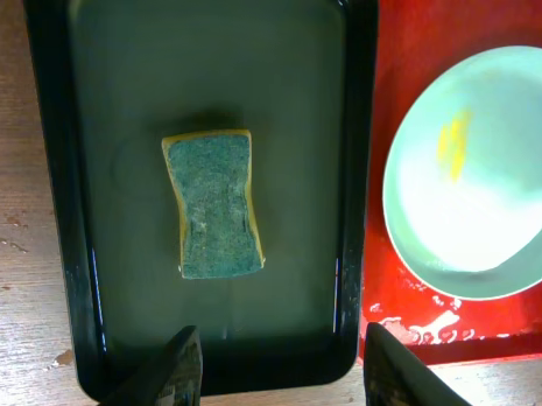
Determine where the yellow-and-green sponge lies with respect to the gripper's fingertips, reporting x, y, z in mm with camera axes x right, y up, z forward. (-45, 37, 145)
